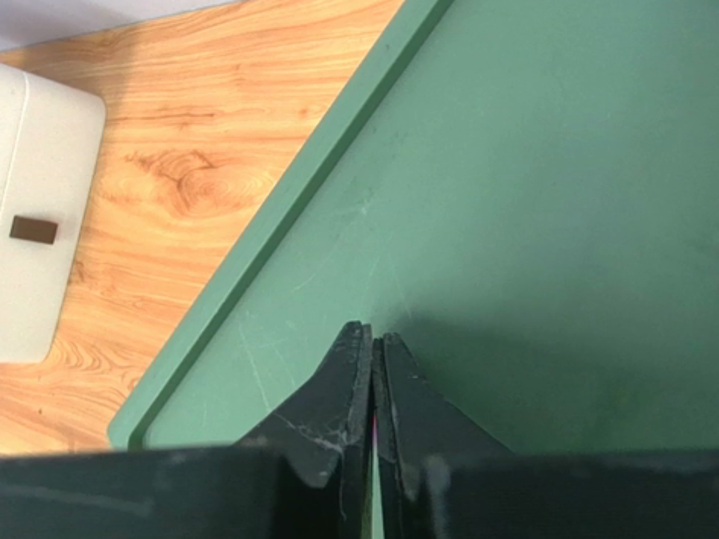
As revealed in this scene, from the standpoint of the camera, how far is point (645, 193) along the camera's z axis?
0.134 m

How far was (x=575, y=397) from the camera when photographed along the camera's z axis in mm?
135

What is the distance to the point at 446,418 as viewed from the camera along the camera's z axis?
9.0 centimetres

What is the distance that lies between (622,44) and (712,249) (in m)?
0.049

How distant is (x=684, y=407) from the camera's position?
4.86 inches

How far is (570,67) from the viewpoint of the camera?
146 mm

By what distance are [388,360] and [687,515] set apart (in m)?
0.088

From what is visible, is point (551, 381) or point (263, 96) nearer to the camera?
point (551, 381)

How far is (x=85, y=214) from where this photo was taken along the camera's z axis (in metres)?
0.725

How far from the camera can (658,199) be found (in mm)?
132

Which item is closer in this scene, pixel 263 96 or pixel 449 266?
pixel 449 266

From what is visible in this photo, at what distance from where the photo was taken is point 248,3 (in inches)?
23.25

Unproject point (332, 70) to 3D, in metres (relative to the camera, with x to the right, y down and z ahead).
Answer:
(-0.021, -0.159, 0.522)

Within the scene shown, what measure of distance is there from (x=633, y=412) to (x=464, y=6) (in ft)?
0.351

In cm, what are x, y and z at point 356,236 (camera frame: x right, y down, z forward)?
(0.0, -0.9, 17.2)

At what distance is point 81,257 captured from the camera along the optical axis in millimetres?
721

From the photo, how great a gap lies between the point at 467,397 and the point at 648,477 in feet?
0.386

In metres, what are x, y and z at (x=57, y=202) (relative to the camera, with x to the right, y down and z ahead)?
(-0.316, -0.070, 0.702)

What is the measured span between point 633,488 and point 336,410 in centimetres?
6.4

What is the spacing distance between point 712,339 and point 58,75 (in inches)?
32.12

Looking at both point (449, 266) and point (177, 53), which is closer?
point (449, 266)
